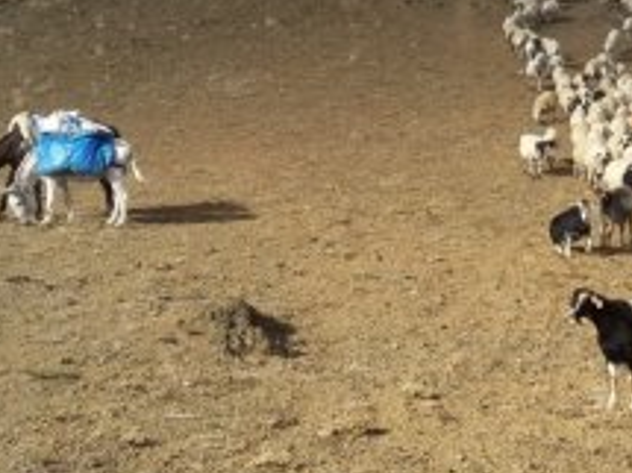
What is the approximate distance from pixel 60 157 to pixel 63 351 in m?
6.12

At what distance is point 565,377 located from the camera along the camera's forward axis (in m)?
14.8

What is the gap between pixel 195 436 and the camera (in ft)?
43.3

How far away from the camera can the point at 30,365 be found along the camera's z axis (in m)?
15.0

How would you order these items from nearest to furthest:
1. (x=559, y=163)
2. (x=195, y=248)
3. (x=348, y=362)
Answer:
(x=348, y=362) → (x=195, y=248) → (x=559, y=163)

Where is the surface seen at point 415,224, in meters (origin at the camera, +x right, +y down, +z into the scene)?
(1.54, -0.18, 21.21)

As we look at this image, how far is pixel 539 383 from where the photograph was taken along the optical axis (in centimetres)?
1467

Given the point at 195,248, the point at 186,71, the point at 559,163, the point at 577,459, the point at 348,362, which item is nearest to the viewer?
the point at 577,459

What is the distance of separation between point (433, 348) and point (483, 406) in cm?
203

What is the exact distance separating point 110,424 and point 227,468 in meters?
1.56

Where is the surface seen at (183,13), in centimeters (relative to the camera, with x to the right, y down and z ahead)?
(-305, -530, 3340)

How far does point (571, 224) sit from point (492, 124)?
7679 millimetres

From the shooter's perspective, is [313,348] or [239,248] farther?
[239,248]

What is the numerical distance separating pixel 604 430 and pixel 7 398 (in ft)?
19.1

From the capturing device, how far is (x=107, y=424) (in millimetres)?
13447

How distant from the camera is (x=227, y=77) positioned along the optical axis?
2974 cm

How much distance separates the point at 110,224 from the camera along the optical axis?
2116 centimetres

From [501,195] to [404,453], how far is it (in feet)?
34.8

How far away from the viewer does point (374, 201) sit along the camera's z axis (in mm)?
22526

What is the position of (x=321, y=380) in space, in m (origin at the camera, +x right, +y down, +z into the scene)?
(0.08, 1.54, 14.84)

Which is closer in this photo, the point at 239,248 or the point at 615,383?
the point at 615,383

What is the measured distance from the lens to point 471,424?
529 inches

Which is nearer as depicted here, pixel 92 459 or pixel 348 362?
pixel 92 459
